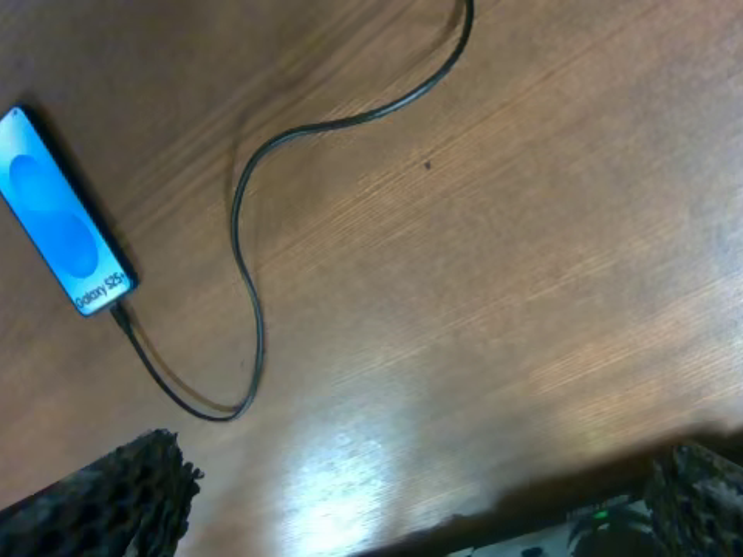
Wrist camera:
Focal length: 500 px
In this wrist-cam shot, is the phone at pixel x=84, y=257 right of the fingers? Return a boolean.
False
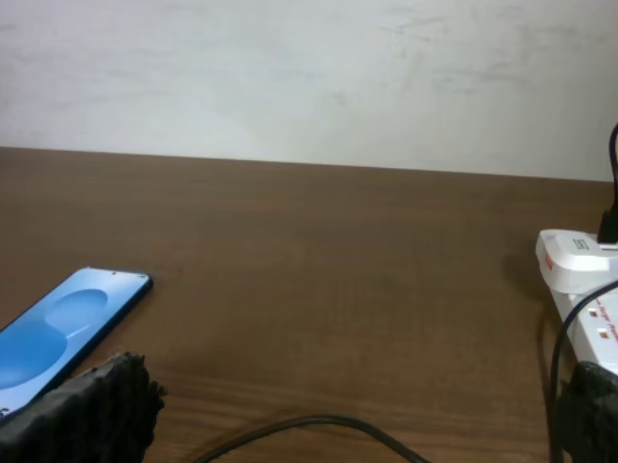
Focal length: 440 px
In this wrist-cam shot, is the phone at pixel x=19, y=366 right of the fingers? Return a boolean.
False
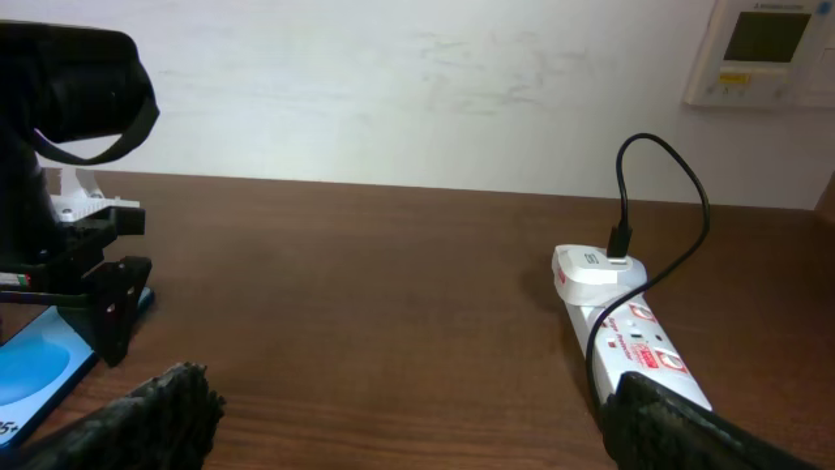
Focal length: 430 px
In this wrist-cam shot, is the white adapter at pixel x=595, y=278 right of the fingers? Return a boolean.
True
